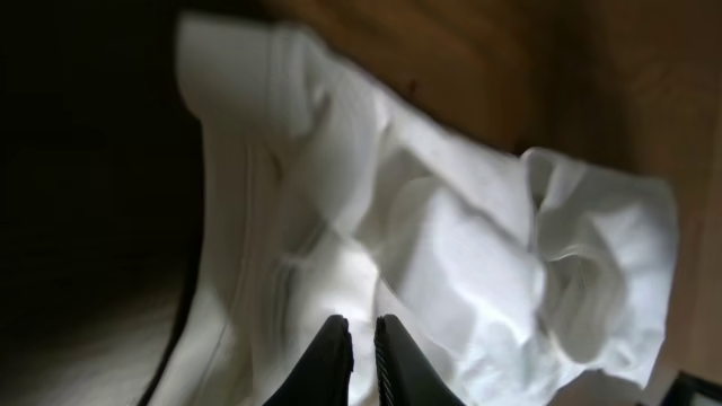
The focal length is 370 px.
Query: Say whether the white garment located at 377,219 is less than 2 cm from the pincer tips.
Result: Nope.
